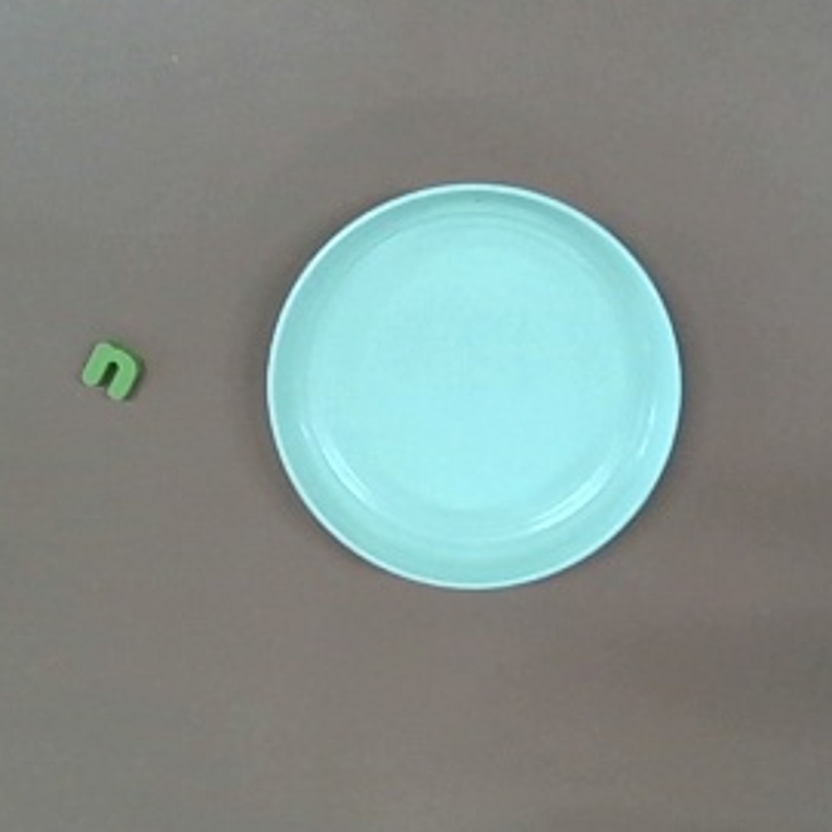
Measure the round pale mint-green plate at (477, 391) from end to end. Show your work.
Actual size: about 19.7 cm
Opposite edges: (268, 386), (680, 386)
Size in the image = 680 - 268 = 412 px
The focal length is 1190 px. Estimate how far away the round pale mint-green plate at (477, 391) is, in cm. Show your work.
Depth = focal length * actual size / size in the image = 1190 * 19.7 / 412 = 56.9 cm
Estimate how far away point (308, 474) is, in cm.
58.4
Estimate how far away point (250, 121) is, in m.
0.560
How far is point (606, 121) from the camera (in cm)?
56.3
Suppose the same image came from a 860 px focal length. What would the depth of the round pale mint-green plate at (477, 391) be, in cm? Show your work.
Depth = focal length * actual size / size in the image = 860 * 19.7 / 412 = 41.1 cm
